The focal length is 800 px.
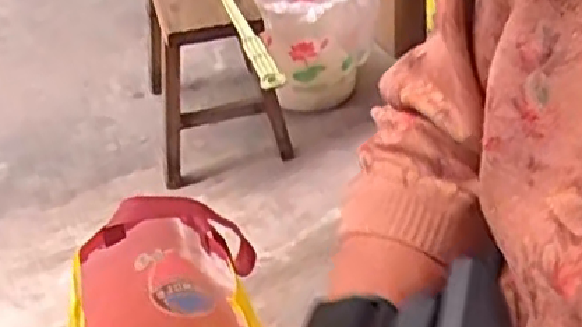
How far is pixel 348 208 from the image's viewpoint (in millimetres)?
408

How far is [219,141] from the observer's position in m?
1.268

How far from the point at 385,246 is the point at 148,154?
98.5cm

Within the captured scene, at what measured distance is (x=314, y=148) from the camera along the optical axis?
131.0 centimetres

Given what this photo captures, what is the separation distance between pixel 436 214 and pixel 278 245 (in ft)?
2.512

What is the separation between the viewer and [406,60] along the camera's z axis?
424mm

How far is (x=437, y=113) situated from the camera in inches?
15.26

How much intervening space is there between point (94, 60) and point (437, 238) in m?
1.204

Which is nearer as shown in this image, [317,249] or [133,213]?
[133,213]

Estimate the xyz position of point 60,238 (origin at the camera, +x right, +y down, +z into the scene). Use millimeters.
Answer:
(-339, 110, 1191)

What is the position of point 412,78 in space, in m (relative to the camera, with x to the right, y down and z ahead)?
(0.063, -0.044, 0.412)

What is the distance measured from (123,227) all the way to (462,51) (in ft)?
1.633

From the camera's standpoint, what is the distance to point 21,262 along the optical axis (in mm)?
1151

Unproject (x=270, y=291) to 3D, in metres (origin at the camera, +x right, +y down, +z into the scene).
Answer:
(-0.028, 0.172, 1.082)

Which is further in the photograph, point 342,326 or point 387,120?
point 387,120

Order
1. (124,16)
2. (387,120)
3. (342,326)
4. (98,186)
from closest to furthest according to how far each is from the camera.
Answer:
1. (342,326)
2. (387,120)
3. (98,186)
4. (124,16)

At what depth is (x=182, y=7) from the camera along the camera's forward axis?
1.069 metres

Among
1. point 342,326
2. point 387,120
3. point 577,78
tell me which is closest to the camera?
point 577,78

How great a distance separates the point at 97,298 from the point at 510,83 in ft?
2.194

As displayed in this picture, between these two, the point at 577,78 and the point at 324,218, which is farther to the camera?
the point at 324,218

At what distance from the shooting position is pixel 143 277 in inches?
33.65

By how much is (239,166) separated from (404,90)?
34.74 inches

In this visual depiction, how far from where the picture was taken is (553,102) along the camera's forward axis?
0.266 meters
